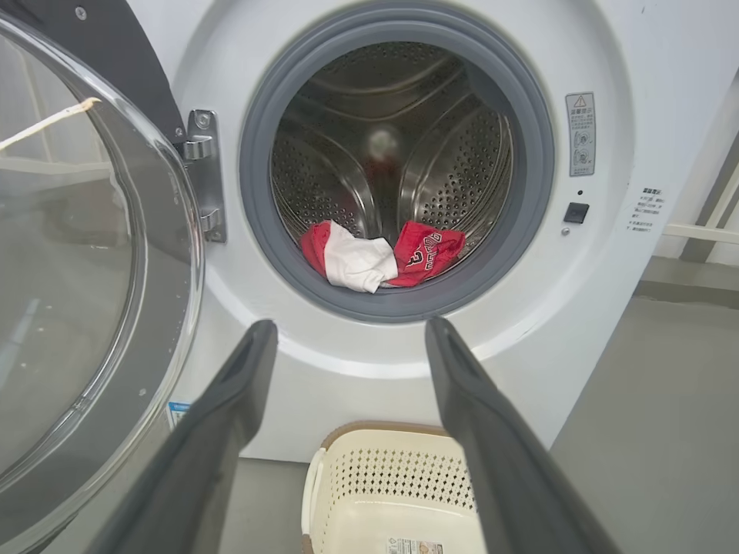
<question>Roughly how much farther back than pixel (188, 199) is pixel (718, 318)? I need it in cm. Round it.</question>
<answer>107</answer>
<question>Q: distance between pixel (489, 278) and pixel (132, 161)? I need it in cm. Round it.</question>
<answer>39</answer>
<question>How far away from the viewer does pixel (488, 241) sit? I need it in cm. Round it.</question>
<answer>48</answer>
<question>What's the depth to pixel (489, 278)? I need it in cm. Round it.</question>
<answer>47</answer>
